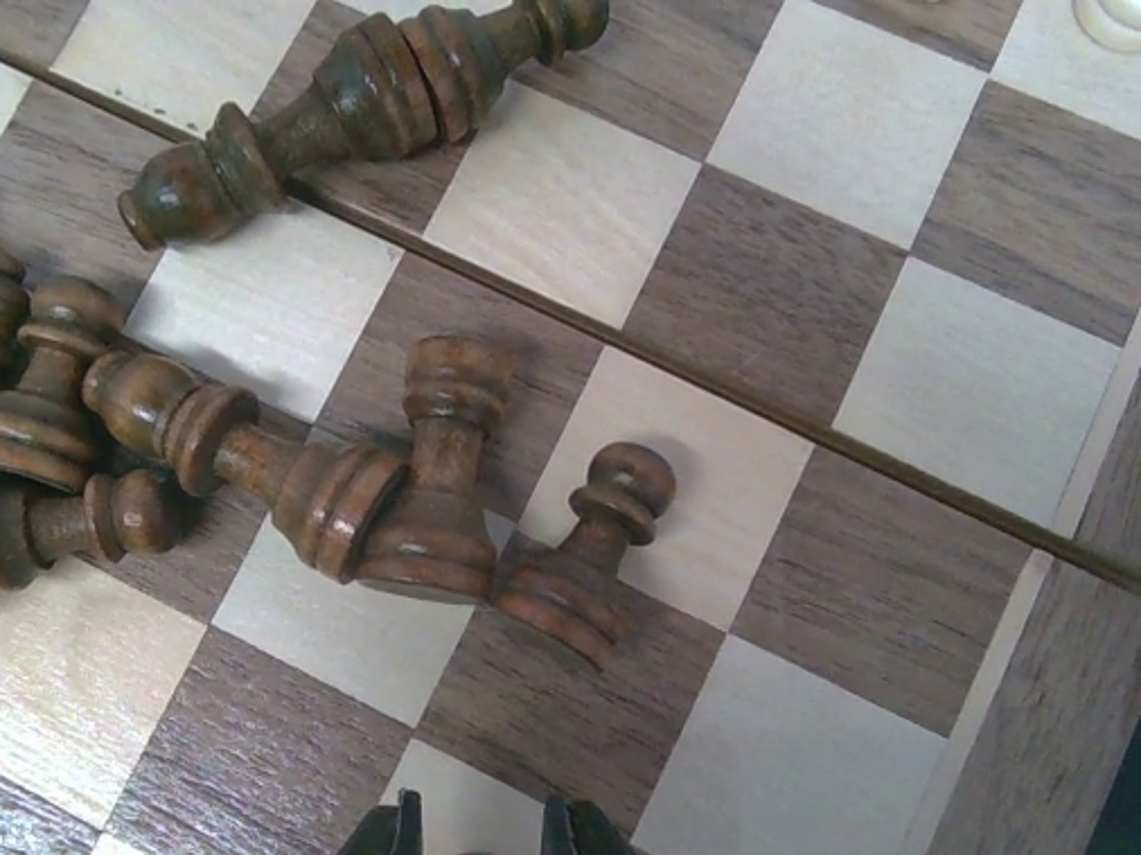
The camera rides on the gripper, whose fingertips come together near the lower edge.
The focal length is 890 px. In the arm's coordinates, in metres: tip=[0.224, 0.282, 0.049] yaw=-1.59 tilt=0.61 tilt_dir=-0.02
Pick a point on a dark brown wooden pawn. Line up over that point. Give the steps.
Dark brown wooden pawn: pixel (562, 592)
Going straight down, the gripper lands at: (481, 826)
Error right in the picture: about 0.010 m
Error up in the picture: about 0.028 m
Picture right, in the arm's axes = (cos(yaw), sin(yaw)) = (cos(-1.59), sin(-1.59)) = (-0.019, -1.000)
Picture up, in the arm's axes = (-sin(yaw), cos(yaw)) = (1.000, -0.019)
Move = error right * picture right + error up * picture up = 0.010 * (-0.019, -1.000) + 0.028 * (1.000, -0.019) = (0.028, -0.011) m
New position = tip + move = (0.224, 0.282) + (0.028, -0.011) = (0.252, 0.271) m
Length of the move = sqrt(0.028^2 + (-0.011)^2) = 0.030 m
Lined up before the move (within 0.02 m)? 0.030 >= 0.02, so no
